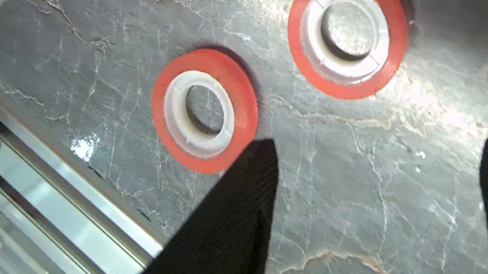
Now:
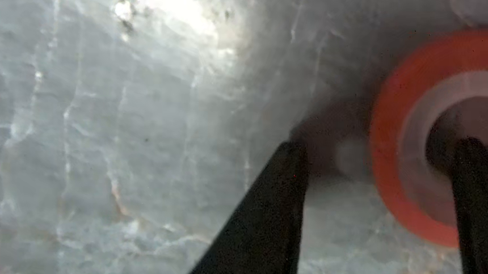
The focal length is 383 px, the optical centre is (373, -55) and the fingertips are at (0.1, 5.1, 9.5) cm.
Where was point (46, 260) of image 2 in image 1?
[288, 86]
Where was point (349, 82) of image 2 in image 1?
out of view
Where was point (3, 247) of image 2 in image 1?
[268, 76]
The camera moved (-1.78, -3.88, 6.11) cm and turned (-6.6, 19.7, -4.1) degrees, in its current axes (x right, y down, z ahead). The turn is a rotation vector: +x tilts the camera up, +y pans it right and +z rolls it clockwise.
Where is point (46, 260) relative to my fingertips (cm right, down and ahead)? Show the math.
Match in image 1: (288, 86)
Lens distortion: small
Without the rotation = (288, 86) rotated by (6.6, -19.7, 4.1) degrees = (128, 43)
Shift in y = 43 − 260 = -217 px
Pixels from centre = 43 − (-55) = 98 px
Depth = (focal length × move down − pixels from centre × move ahead) ÷ shift = (383 × (-3.88) − 98 × 6.11) ÷ (-217) = (-1486.04 − 598.78) ÷ (-217) = -2084.82 ÷ (-217) = 9.6 cm
Right of the camera ≈ -8.2 cm
Down from the camera ≈ 7.4 cm
From the fingertips = (right, down, depth) − fingertips = (-8.2, 7.4, 9.6) − (0.1, 5.1, 9.5) = (-8.3, 2.3, 0.1) cm
Would the fingertips close on that exact spot? no
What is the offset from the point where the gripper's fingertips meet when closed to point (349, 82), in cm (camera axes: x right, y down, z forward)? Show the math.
Match in image 1: out of view, so can't triangulate
Depth ≈ 9.6 cm
Right of the camera ≈ -0.6 cm
Down from the camera ≈ 3.2 cm
From the fingertips = (right, down, depth) − fingertips = (-0.6, 3.2, 9.6) − (0.1, 5.1, 9.5) = (-0.7, -1.9, 0.1) cm
Would the fingertips close on that exact spot? maybe
